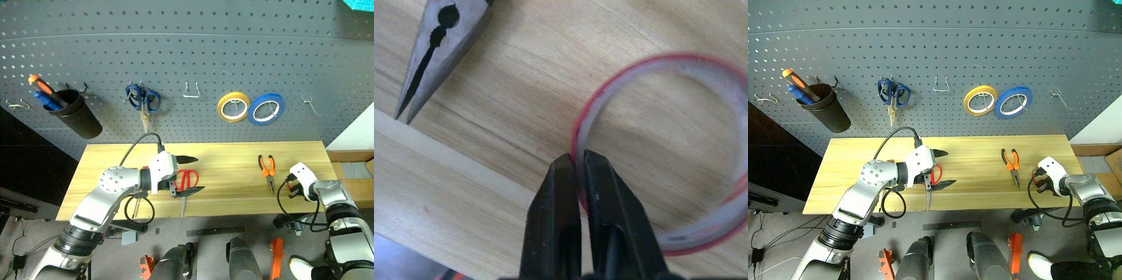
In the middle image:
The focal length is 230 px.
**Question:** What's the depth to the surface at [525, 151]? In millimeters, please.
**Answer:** Approx. 109 mm

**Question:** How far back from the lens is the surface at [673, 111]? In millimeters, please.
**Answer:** Approx. 105 mm

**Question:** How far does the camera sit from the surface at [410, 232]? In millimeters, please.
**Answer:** Approx. 122 mm

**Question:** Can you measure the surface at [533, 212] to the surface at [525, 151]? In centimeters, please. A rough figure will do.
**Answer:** Approx. 5 cm

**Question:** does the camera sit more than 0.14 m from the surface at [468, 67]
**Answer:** No

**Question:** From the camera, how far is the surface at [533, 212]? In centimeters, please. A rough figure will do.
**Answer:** Approx. 7 cm

